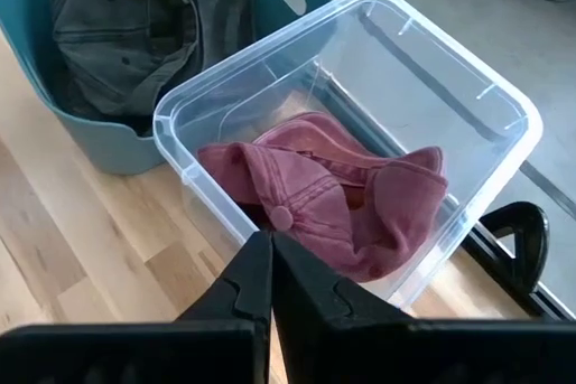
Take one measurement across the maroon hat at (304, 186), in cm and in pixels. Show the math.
Actual size: about 16.7 cm
Endpoints: (198, 154), (431, 225)
Apparent size = sqrt((431 - 198)^2 + (225 - 154)^2) = 244 px
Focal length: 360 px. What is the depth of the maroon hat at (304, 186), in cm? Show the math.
Distance = focal length * actual size / apparent size = 360 * 16.7 / 244 = 24.6 cm
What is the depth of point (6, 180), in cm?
34.0
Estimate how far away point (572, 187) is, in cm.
158.0
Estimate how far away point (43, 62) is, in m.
0.340
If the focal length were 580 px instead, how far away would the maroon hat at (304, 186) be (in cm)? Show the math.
Distance = focal length * actual size / apparent size = 580 * 16.7 / 244 = 39.7 cm
